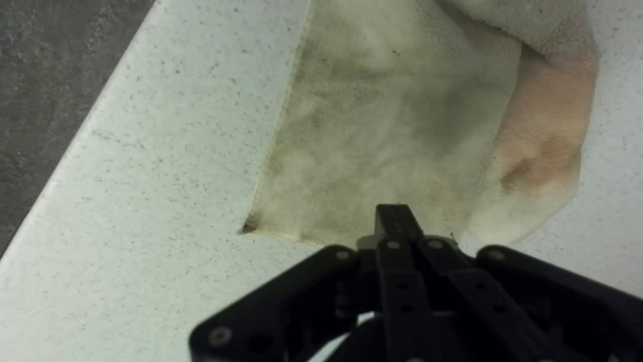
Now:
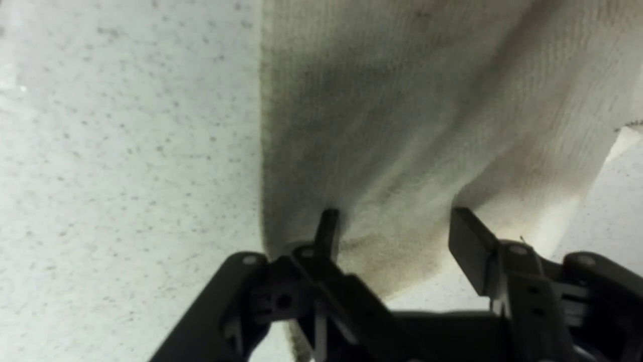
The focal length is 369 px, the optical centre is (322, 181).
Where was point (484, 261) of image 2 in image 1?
on the gripper
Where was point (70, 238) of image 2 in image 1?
[51, 276]
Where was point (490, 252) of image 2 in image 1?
on the gripper
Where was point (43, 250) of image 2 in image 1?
[37, 280]
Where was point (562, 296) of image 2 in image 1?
on the gripper
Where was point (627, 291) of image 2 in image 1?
on the gripper
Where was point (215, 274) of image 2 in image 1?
on the gripper
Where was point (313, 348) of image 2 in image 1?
on the gripper
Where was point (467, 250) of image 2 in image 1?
on the gripper
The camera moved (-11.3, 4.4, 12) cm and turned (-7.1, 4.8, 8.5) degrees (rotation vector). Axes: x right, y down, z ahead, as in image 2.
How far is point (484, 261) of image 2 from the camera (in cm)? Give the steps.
In image 1: it moves with the camera, so can't triangulate
Depth ≈ 13.8 cm
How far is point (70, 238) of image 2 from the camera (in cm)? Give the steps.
In image 1: (51, 276)
Lens distortion: small
Without the rotation = (51, 276) rotated by (7.1, -4.8, -8.5) degrees = (25, 275)
Disparity in x = 25 - 70 = -45 px
Pixels from centre = 25 - 322 = -297 px
Depth = (focal length * move right - pixels from centre * move ahead) / disparity = (369 * (-11.3) - (-297) * 12) / (-45) = (-4169.7 - (-3564)) / (-45) = -605.7 / (-45) = 13.5 cm
